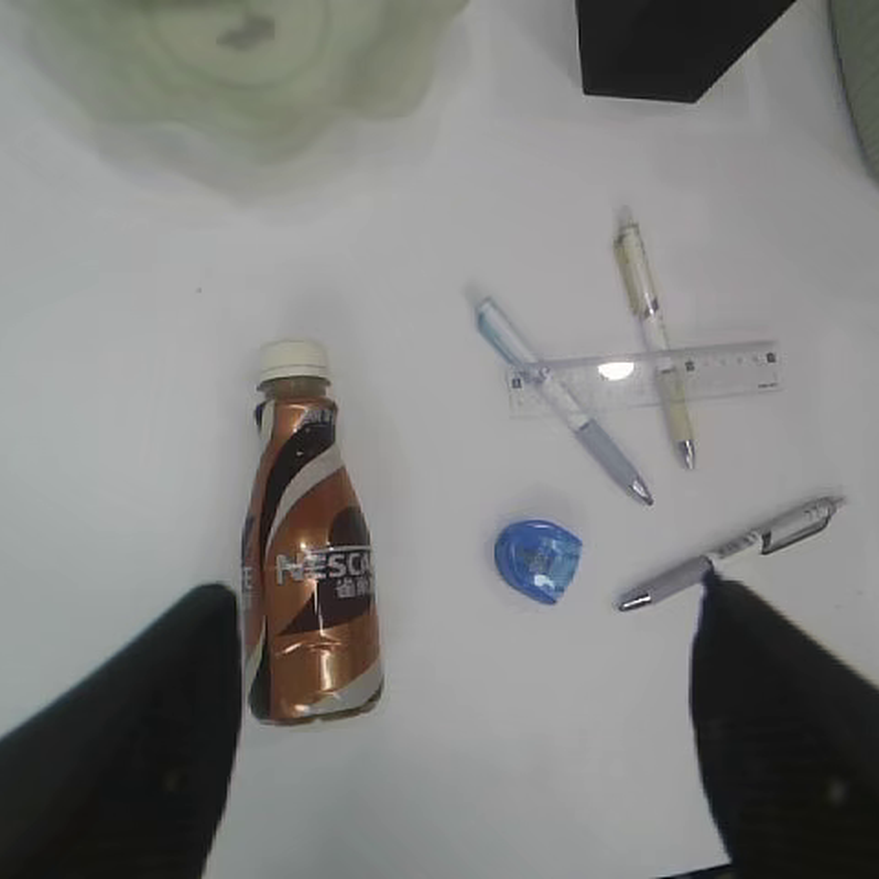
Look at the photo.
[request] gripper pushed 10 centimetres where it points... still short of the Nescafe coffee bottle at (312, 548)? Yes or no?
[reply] yes
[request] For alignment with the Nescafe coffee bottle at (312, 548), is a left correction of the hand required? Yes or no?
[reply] yes
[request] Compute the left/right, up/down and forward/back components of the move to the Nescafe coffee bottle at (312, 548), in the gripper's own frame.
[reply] 6.2 centimetres to the left, 11.7 centimetres down, 22.9 centimetres forward
